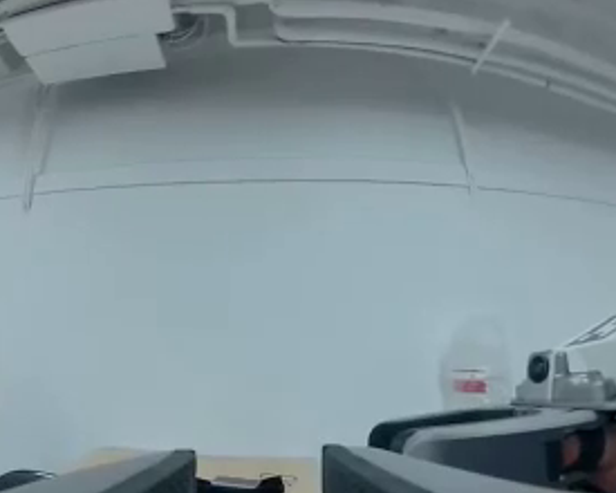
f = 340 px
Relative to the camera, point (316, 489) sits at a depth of 3.4 ft.
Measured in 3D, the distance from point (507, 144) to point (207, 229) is 6.7 ft.
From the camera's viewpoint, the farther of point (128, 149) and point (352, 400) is point (128, 149).
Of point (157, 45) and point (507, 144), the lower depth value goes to point (157, 45).
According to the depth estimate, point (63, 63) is 5.6 ft from the camera.
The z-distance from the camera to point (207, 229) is 5.9 ft.
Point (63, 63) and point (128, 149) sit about 2.4 ft from each other.
